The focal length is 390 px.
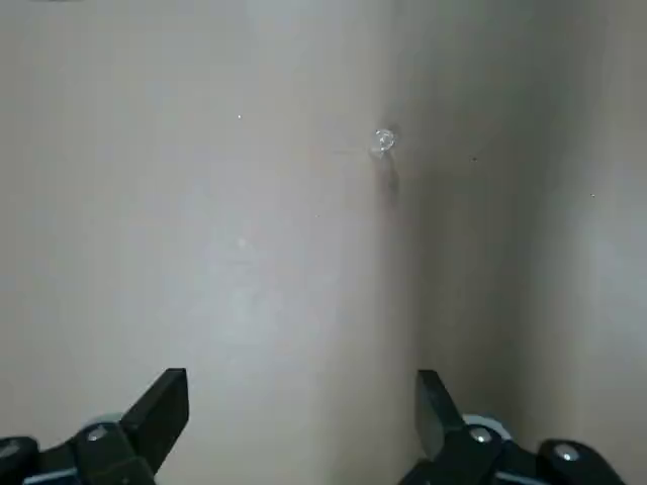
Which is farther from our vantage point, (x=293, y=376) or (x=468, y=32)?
(x=293, y=376)

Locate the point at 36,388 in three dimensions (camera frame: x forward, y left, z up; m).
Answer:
(0.614, 0.455, -0.222)

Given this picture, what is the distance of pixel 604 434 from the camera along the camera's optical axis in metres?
0.603

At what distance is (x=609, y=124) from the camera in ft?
1.756

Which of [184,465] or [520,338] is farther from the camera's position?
[184,465]

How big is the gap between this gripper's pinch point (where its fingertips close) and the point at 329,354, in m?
0.451

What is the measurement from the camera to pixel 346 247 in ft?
1.865

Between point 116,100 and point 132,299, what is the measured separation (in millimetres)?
288

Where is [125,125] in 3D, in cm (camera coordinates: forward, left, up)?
(54.9, 28.1, 17.3)

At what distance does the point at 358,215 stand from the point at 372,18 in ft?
0.868

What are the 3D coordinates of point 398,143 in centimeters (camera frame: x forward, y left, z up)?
(54.5, -10.2, 14.5)

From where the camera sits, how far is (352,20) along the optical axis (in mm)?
522

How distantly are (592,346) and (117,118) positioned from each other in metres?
0.768

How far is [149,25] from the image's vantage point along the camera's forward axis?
1.733ft

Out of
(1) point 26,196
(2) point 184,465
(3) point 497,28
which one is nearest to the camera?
(3) point 497,28

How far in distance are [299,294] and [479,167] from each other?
12.36 inches

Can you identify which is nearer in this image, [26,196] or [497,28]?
[497,28]

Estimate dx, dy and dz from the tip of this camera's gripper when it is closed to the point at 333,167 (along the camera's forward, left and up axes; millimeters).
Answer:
(395, -19, 164)

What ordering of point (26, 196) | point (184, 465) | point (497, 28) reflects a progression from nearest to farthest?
point (497, 28) < point (26, 196) < point (184, 465)

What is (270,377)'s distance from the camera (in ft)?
1.973

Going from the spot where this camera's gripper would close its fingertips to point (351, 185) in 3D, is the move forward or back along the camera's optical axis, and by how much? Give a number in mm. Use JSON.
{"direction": "forward", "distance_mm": 399}

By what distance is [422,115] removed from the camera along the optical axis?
1.767 ft

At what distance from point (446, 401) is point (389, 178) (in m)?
0.466

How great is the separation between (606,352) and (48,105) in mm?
888

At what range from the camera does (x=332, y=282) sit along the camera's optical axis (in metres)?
0.577

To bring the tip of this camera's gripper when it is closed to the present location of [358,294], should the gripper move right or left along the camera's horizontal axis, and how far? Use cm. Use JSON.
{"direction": "right", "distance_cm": 5.7}

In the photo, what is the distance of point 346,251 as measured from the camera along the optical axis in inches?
22.41
